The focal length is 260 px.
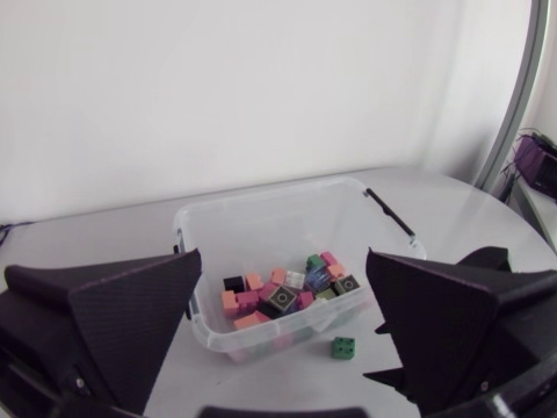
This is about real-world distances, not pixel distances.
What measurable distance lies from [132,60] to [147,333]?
50.6cm

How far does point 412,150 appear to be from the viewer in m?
0.838

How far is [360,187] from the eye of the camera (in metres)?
0.395

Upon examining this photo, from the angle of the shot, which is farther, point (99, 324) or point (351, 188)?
point (351, 188)

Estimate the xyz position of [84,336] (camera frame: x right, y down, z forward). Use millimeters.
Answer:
(-42, 29, 41)

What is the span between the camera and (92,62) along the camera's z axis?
0.347m

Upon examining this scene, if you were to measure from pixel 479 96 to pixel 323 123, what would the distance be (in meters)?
0.803

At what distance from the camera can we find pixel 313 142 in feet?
2.188

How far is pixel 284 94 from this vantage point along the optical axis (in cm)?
55.1

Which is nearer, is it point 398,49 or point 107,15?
point 107,15

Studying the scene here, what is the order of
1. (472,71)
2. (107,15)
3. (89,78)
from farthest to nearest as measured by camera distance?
(472,71), (89,78), (107,15)

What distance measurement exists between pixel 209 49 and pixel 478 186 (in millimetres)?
1008

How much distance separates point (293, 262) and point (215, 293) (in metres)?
0.148

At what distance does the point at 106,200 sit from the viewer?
54.4 centimetres

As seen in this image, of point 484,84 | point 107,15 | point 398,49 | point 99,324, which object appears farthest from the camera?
point 484,84

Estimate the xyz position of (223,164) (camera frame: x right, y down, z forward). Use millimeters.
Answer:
(-132, -106, 612)

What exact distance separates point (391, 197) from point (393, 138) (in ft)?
0.722

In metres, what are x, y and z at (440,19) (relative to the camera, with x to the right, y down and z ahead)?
(0.488, -0.557, 0.521)

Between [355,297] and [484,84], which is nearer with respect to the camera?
[355,297]

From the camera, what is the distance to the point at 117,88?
0.405 m

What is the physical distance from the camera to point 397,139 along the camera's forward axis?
2.552ft

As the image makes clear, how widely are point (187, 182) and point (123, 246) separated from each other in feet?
0.717

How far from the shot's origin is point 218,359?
34.0cm
